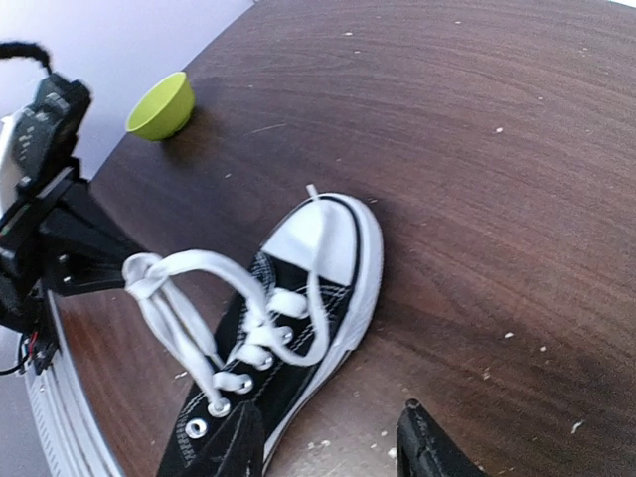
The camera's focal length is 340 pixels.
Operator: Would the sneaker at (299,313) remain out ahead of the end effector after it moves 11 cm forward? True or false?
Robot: False
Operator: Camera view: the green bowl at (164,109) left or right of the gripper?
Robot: left
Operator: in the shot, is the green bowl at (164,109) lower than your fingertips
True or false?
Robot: False
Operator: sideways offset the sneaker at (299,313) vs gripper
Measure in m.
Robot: left by 0.014
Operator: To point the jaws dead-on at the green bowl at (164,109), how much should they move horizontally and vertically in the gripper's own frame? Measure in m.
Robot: left by 0.204; up by 0.084
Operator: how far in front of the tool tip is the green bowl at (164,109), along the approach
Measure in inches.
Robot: 13.6
